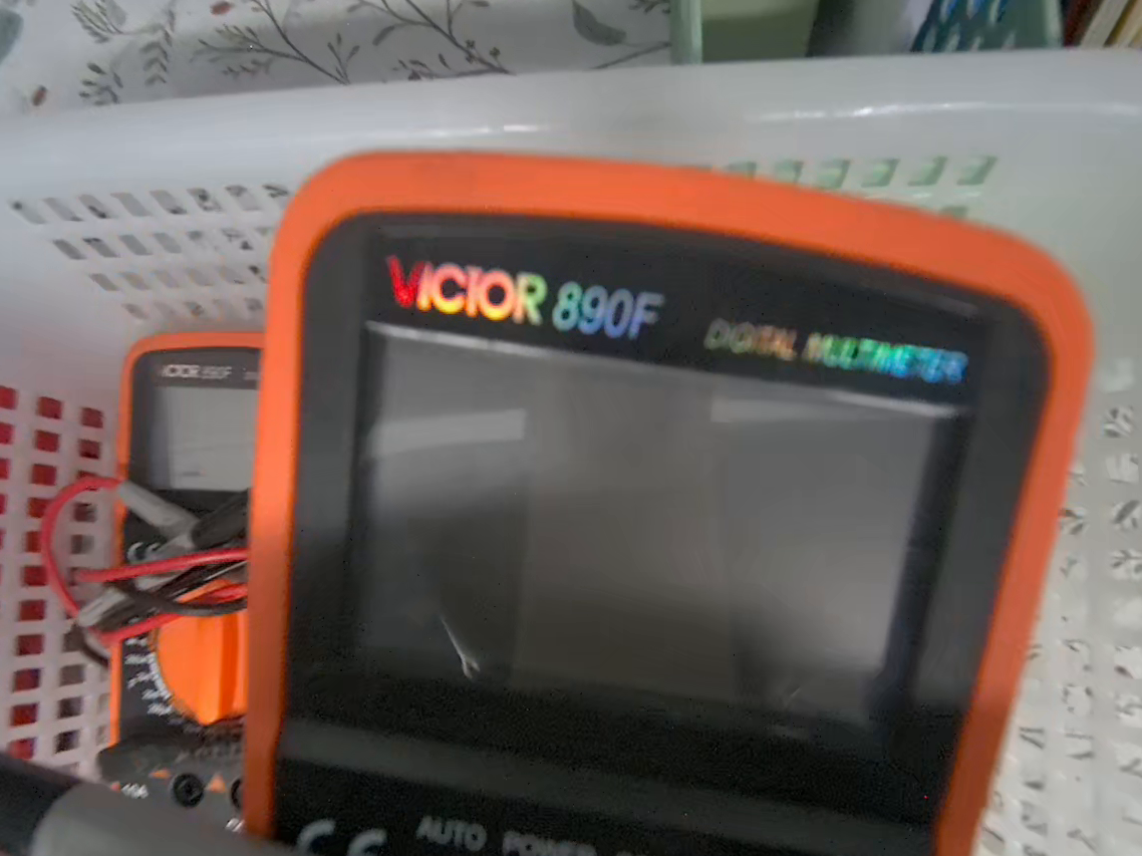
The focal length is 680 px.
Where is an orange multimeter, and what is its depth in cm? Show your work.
Pixel: (670, 422)
Endpoints: (252, 515), (1011, 701)
Apparent span = sqrt((1011 - 252)^2 + (701 - 515)^2) = 781 px
Physical span: about 7.9 cm
Distance from the camera = focal length * physical span / apparent span = 680 * 7.9 / 781 = 6.9 cm
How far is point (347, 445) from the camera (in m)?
0.07
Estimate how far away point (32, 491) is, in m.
0.22
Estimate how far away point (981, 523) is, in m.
0.06
